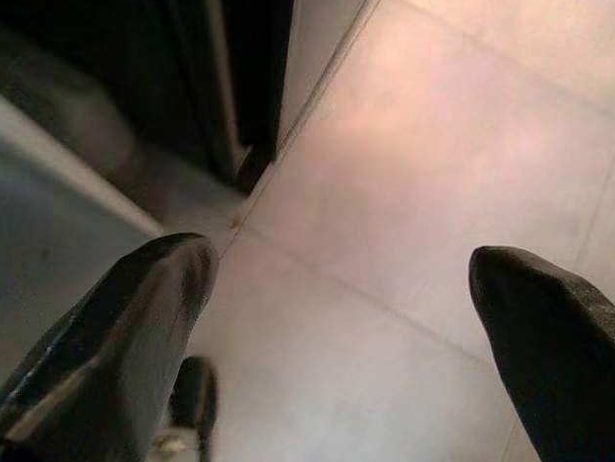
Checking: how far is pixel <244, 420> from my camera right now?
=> That's 61.4 cm.
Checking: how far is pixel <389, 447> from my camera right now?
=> That's 62.6 cm.
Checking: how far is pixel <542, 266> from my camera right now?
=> That's 8.1 cm.
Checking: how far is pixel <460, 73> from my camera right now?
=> That's 79.9 cm.
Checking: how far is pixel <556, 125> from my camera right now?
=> That's 80.6 cm.
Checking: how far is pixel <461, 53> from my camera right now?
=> That's 80.9 cm.
